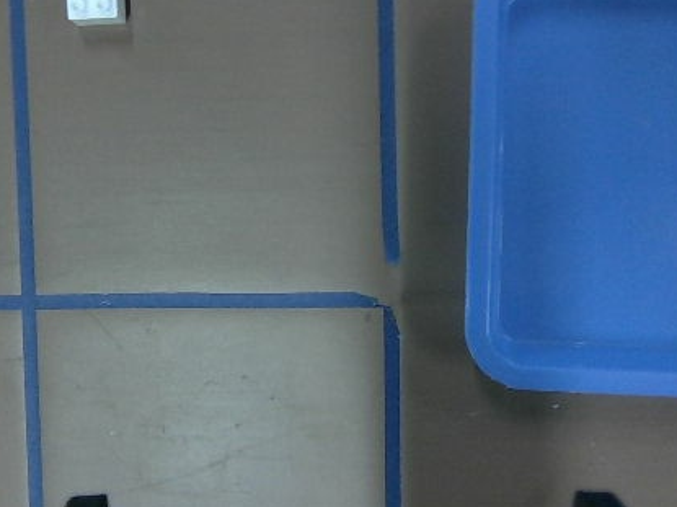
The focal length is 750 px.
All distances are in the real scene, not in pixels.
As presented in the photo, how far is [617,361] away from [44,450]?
374 millimetres

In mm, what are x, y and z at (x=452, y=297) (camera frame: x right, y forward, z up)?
(72, 487, -28)

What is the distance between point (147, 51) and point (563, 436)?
0.363 m

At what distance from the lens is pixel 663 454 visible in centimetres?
49.1

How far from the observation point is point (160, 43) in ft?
1.568

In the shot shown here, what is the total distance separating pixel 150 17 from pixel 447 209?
0.228 m

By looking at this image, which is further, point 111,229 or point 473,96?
point 111,229

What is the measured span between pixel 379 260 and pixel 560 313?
11.7 cm

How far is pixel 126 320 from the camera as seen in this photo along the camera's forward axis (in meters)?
0.494

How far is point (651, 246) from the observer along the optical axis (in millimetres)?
479

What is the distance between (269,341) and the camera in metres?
0.492

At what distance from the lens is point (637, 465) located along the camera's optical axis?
1.616 feet

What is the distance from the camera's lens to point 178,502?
1.650 feet

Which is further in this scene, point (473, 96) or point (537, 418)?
point (537, 418)

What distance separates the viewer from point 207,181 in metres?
0.485

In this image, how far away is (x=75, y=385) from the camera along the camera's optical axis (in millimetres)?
498

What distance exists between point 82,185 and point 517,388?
311mm

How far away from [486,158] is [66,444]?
331 millimetres

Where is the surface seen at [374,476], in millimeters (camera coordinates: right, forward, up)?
(23, 498, -145)

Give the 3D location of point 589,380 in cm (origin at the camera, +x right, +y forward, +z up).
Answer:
(14.7, 45.7, -7.5)

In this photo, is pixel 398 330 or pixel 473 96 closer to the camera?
pixel 473 96
